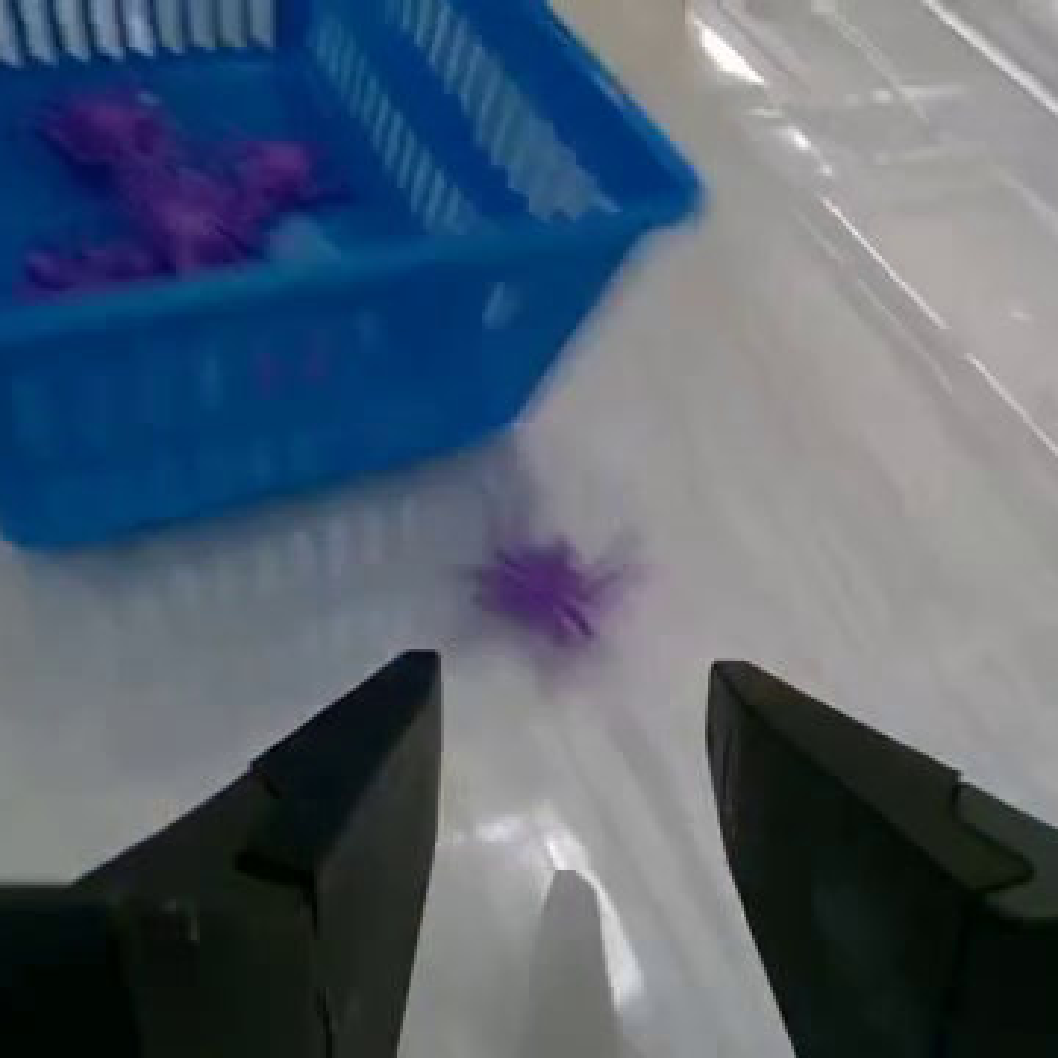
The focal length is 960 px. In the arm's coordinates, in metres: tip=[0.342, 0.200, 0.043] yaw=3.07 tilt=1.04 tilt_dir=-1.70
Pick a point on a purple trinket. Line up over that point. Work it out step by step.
Purple trinket: at (556, 583)
Where the gripper would land: (540, 828)
Gap right in the image ≈ 0.004 m
Gap up in the image ≈ 0.043 m
Image right, in the arm's axes = (cos(yaw), sin(yaw)) = (cos(3.07), sin(3.07)) = (-0.997, 0.072)
Image up, in the arm's axes = (-sin(yaw), cos(yaw)) = (-0.072, -0.997)
Move = gap right · image right + gap up · image up = 0.004 · (-0.997, 0.072) + 0.043 · (-0.072, -0.997) = (-0.007, -0.043) m
New position = tip + move = (0.342, 0.200) + (-0.007, -0.043) = (0.335, 0.157) m
Length of the move = √((-0.007)² + (-0.043)²) = 0.044 m
Lined up before the move (within 0.02 m)? 0.044 ≥ 0.02, so no
